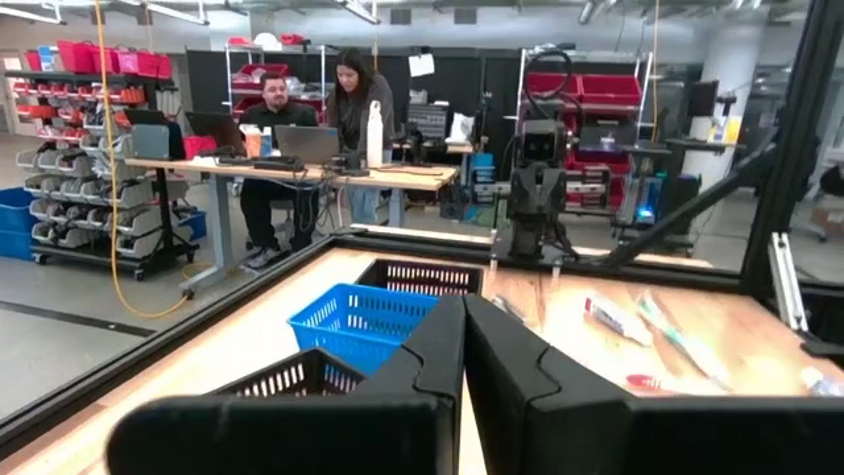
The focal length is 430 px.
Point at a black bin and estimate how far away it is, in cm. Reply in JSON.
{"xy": [420, 277], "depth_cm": 60.1}
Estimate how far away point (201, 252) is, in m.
3.141
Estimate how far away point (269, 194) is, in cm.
302.8
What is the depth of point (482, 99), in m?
4.122
